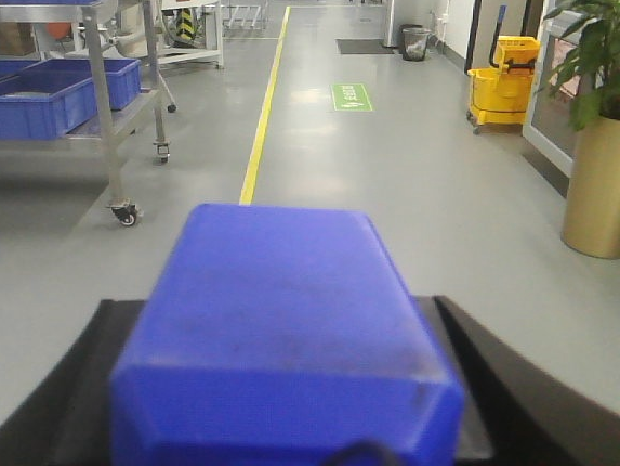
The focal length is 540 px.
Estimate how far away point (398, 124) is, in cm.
328.8
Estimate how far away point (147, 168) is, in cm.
273.8
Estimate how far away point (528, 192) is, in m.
2.41
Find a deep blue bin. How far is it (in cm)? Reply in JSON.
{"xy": [281, 346], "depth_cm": 7.6}
